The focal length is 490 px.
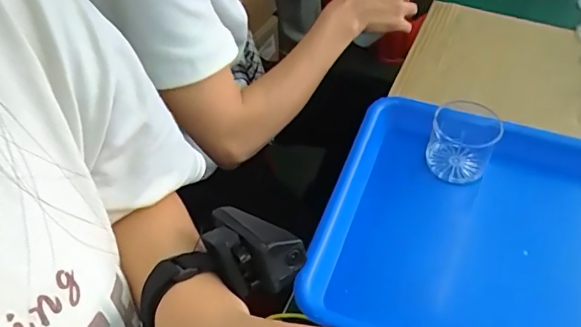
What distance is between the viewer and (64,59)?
0.255 m

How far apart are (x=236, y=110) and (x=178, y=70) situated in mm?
70

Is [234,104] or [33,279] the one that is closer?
[33,279]

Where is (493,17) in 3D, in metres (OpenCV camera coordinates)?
(0.253, -0.182, 0.600)

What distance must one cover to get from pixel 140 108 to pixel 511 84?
55.2 centimetres

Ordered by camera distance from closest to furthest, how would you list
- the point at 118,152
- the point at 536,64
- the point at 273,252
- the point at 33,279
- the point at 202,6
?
the point at 33,279, the point at 273,252, the point at 118,152, the point at 202,6, the point at 536,64

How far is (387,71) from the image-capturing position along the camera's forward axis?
2.953 ft

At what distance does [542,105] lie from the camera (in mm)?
692

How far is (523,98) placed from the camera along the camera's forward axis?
27.24 inches

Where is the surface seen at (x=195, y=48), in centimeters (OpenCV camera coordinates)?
(-8.0, -9.7, 41.6)

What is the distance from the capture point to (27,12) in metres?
0.233

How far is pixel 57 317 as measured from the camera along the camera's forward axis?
237 millimetres

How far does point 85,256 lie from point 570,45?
595mm

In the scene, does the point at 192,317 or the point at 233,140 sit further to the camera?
the point at 233,140

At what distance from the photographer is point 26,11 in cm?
23.2

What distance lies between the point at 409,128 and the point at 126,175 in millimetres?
282

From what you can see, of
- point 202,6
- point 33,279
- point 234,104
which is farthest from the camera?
point 234,104

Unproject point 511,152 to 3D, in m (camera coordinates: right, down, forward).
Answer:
(0.213, -0.010, 0.467)

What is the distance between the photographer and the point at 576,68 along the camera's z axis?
61.3 centimetres

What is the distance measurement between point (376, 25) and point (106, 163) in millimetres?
372

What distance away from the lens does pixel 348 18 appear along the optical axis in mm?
535
